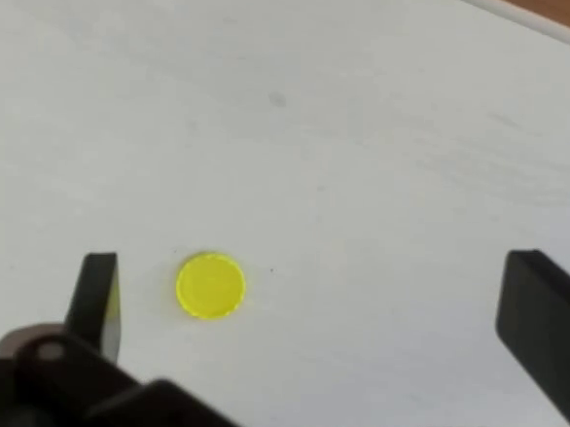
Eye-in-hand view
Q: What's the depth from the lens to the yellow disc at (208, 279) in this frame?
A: It's about 32.5 centimetres away.
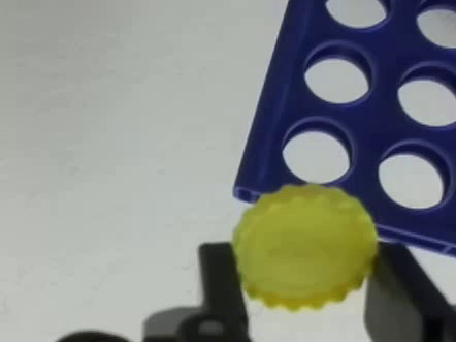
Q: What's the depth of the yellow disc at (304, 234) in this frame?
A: It's about 15.7 centimetres away.
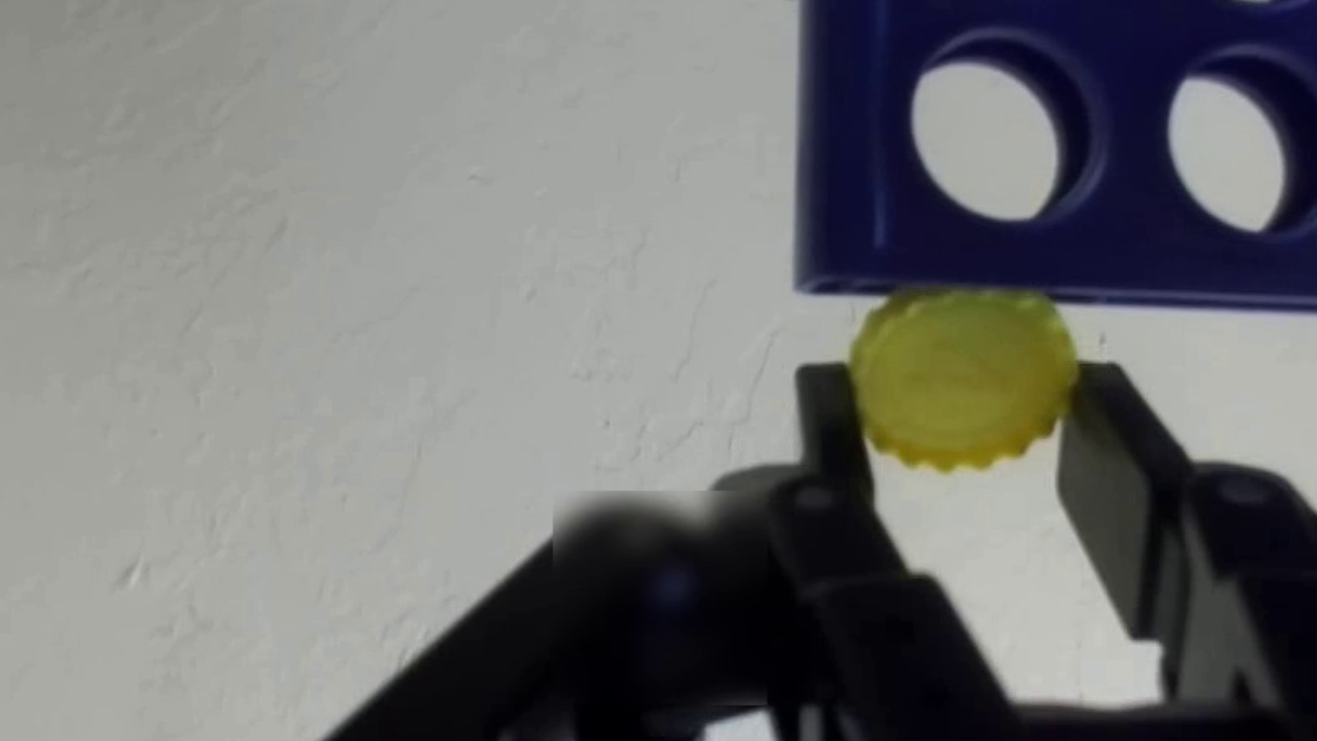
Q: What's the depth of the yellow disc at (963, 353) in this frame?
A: It's about 16.0 centimetres away.
